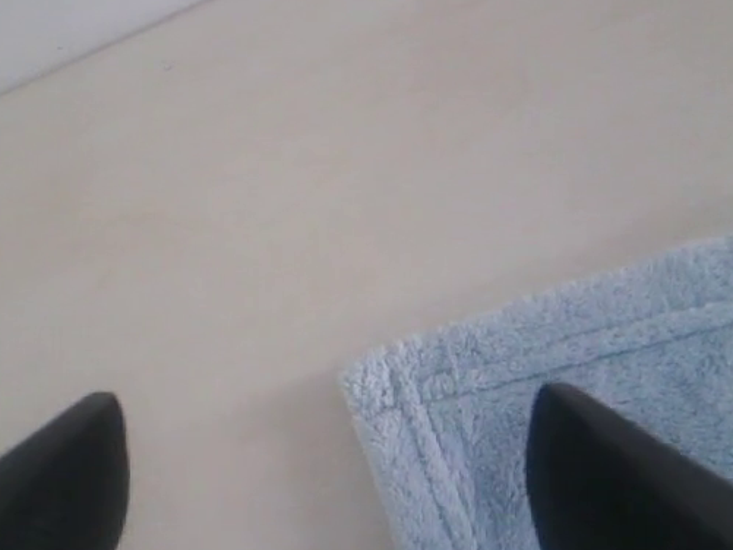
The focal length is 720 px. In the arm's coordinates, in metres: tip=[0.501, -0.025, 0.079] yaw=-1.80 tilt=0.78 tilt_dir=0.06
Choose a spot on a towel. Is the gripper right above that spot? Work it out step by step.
Towel: at (682, 340)
Where the gripper would land: (425, 518)
Offset right in the picture ≈ 0.075 m
Offset up in the picture ≈ 0.047 m
Picture right, in the arm's axes = (cos(yaw), sin(yaw)) = (cos(-1.80), sin(-1.80)) = (-0.227, -0.974)
Picture up, in the arm's axes = (-sin(yaw), cos(yaw)) = (0.974, -0.227)
Move = offset right * picture right + offset up * picture up = 0.075 * (-0.227, -0.974) + 0.047 * (0.974, -0.227) = (0.029, -0.084) m
Target = tip + move = (0.501, -0.025) + (0.029, -0.084) = (0.530, -0.109) m
Distance to move = sqrt(0.029^2 + (-0.084)^2) = 0.089 m
Lined up (within 0.02 m)? 0.089 >= 0.02, so no
